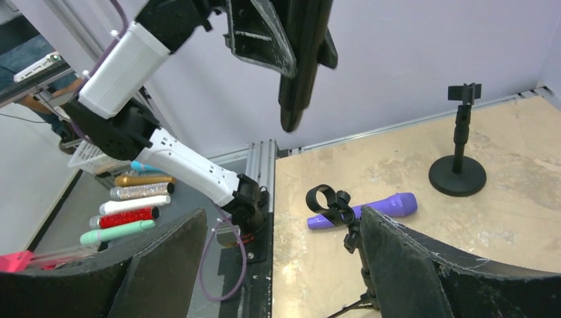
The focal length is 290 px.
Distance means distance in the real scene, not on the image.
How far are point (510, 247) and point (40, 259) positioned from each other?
46.92 inches

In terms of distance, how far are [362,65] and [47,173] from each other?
299.1 cm

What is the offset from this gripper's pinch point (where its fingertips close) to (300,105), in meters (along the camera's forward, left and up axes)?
(0.121, -0.015, 0.080)

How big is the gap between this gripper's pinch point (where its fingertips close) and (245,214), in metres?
0.489

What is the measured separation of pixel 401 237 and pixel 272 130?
0.813m

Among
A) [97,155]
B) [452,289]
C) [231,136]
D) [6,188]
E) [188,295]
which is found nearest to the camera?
[452,289]

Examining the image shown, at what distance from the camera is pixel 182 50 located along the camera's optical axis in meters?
0.722

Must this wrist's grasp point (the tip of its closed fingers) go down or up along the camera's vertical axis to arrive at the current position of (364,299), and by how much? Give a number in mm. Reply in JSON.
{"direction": "down", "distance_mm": 204}

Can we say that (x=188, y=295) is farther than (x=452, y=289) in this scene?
Yes

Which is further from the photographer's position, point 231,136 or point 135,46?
point 231,136

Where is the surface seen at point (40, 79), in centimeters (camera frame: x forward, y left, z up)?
(100.1, 86.5, 29.2)

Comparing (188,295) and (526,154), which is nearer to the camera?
(188,295)

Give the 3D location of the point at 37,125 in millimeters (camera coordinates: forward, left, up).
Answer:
(2568, 2249, 337)

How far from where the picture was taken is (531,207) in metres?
0.536

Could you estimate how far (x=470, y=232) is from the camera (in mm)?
541

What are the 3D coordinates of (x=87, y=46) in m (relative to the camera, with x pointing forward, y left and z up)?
(0.658, 0.460, 0.271)

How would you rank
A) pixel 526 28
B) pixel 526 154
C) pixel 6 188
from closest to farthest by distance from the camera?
pixel 526 154 < pixel 526 28 < pixel 6 188

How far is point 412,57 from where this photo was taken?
71.6 centimetres

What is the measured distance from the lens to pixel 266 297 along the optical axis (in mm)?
581

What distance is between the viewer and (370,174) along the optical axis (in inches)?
28.02

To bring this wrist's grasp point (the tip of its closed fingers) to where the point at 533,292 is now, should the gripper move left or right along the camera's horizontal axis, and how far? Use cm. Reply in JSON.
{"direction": "right", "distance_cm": 4.2}

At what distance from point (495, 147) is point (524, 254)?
260 mm

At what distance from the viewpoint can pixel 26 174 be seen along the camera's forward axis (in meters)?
2.361

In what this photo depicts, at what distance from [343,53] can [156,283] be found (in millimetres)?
721

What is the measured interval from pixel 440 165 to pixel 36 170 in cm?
309.0

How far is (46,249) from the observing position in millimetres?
2250

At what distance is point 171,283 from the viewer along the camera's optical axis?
0.099m
